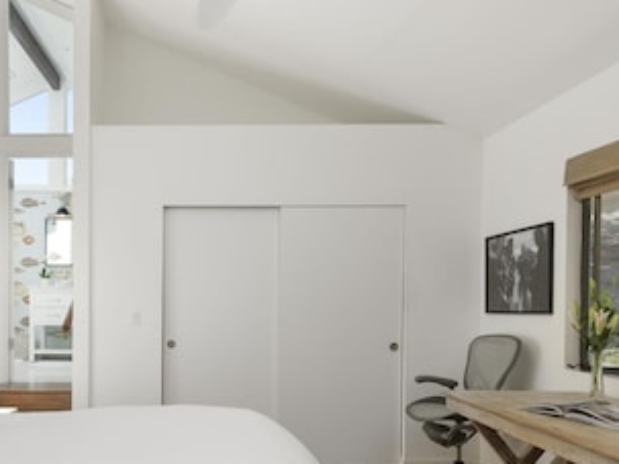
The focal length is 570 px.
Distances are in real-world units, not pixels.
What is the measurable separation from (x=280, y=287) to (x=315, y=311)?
295 mm

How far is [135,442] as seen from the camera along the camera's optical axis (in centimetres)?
171

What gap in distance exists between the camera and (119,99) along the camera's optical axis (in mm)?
4659

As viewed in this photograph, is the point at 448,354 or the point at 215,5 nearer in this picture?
the point at 215,5

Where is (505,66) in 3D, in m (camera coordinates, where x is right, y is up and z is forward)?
(0.95, 0.82, 3.38)

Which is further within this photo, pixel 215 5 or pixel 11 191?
pixel 11 191

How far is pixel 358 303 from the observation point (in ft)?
13.4

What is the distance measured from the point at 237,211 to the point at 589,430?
2543mm

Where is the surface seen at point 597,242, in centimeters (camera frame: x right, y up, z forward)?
(141, -9, 331)

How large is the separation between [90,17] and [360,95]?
6.43 ft

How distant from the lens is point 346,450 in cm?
393

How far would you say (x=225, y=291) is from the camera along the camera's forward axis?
3.96m

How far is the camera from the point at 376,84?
4081mm

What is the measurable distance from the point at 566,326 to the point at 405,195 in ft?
4.37

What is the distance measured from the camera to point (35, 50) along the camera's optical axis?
497cm

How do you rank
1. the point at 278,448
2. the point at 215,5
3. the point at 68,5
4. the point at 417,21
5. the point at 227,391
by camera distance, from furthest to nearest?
the point at 68,5 > the point at 227,391 > the point at 417,21 > the point at 215,5 > the point at 278,448

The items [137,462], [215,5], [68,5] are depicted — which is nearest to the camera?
[137,462]

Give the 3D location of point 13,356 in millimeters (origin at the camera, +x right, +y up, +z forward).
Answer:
(-2396, -996, 4141)

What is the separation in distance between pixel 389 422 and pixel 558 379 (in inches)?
45.4

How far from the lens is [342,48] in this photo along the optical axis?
376 centimetres

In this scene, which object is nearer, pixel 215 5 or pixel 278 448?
pixel 278 448

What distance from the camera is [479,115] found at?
13.1 feet

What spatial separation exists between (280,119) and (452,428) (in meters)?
2.77
